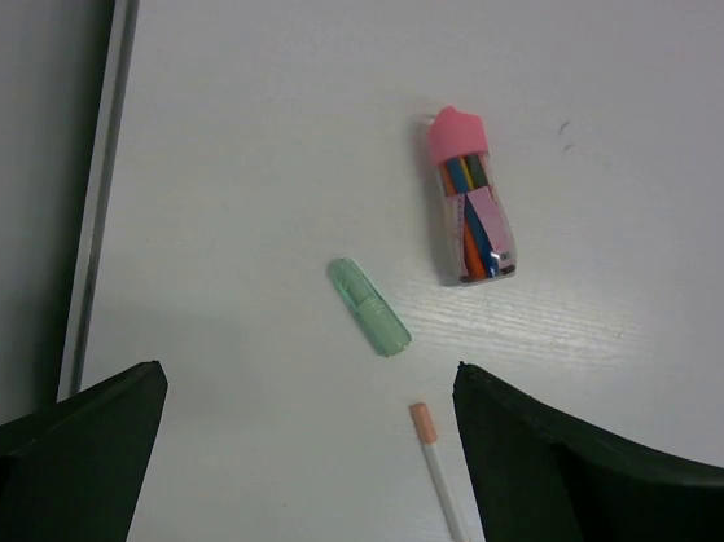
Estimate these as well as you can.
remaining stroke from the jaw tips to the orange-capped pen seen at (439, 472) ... 7.9 centimetres
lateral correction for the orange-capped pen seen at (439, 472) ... 9.7 centimetres to the right
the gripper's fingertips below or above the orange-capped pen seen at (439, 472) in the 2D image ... above
